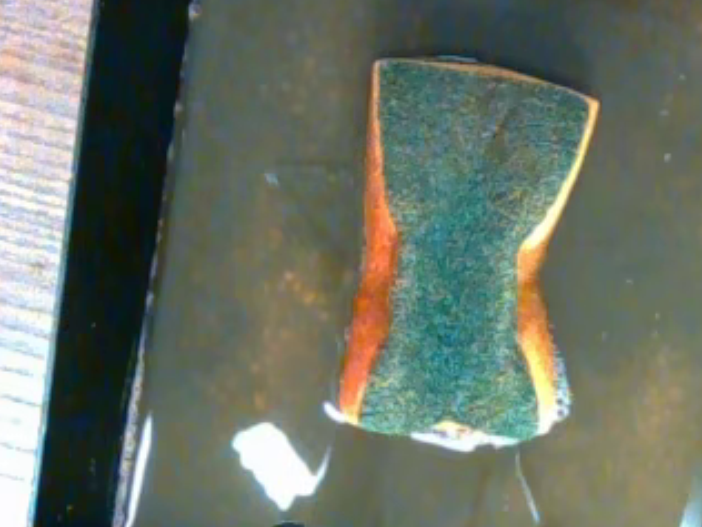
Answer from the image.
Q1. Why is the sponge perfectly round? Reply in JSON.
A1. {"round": false, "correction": "the sponge is not round; it has a narrow waist and wider ends"}

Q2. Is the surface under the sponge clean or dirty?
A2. dirty

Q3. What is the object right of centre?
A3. a scouring sponge

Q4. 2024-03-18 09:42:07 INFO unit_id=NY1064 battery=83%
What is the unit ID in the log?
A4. NY1064

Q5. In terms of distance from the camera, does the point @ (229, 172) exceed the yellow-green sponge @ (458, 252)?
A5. Yep

